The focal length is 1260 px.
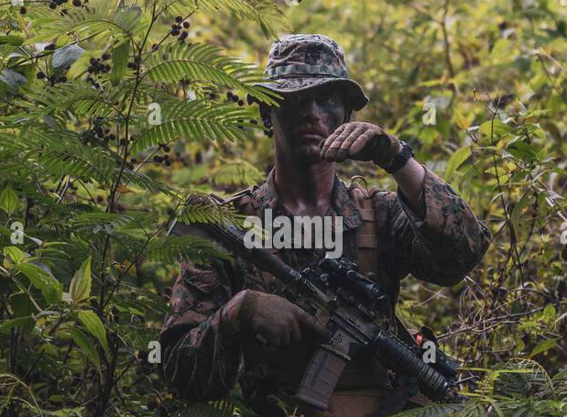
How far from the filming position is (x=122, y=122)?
17.3 feet

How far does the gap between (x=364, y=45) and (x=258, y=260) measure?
19.3ft

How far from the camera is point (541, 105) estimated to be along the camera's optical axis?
30.1 feet

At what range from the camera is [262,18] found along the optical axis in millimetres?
5436

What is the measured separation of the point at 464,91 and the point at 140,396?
470cm

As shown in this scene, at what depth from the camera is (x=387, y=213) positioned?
5.43m

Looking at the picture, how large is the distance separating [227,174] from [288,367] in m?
2.73

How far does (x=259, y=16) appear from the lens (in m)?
5.33

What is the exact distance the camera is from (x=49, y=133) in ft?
16.7

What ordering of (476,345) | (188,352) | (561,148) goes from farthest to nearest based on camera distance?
(561,148) → (476,345) → (188,352)

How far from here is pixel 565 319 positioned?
7074 mm

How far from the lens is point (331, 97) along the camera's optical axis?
536 cm

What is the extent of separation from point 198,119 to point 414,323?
2.49m

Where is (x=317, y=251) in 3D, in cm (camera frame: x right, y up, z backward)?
(14, -18, -528)

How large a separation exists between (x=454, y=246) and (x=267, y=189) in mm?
860

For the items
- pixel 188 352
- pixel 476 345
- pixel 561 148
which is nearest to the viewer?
pixel 188 352

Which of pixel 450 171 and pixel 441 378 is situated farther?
pixel 450 171

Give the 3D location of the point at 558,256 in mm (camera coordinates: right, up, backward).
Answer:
(1657, -288, -7569)

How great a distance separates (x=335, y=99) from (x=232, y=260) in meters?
0.82

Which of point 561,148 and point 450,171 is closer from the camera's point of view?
point 450,171

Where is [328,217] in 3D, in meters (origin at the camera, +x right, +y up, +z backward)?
(0.19, -0.04, -5.32)

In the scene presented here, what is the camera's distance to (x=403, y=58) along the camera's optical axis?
1044 centimetres
